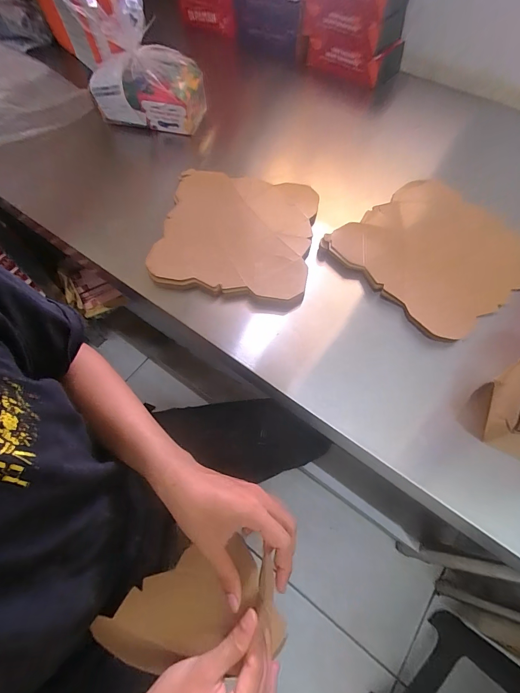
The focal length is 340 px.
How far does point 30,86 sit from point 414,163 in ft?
3.247

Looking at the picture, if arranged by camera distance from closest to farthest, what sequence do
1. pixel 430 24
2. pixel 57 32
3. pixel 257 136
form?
pixel 430 24, pixel 57 32, pixel 257 136

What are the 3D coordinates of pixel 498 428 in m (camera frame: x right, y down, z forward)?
(0.258, 0.089, 0.377)

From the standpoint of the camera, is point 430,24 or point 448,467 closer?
point 448,467

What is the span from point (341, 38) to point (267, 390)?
786 millimetres

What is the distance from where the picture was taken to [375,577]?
1.008 meters

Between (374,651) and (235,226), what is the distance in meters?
1.140

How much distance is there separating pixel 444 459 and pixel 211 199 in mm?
602

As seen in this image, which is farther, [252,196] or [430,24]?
[430,24]

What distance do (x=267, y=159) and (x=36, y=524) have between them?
1146 millimetres

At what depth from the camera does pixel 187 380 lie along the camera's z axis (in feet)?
3.731

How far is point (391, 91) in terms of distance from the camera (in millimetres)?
801

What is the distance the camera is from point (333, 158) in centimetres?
103.1

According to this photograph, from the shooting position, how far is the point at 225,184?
0.600 meters

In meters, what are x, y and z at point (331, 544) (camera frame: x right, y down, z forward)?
(0.221, 0.616, 1.062)

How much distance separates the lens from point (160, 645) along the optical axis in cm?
34.4

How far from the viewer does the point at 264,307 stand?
0.499 m

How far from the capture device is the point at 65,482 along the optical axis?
0.284 metres

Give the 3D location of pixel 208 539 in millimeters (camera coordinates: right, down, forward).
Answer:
(-51, 190, 332)

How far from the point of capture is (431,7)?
65.9 centimetres

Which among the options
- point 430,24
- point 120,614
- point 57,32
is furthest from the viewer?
point 57,32

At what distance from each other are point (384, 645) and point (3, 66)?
172.7cm

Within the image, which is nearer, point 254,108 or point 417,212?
point 417,212
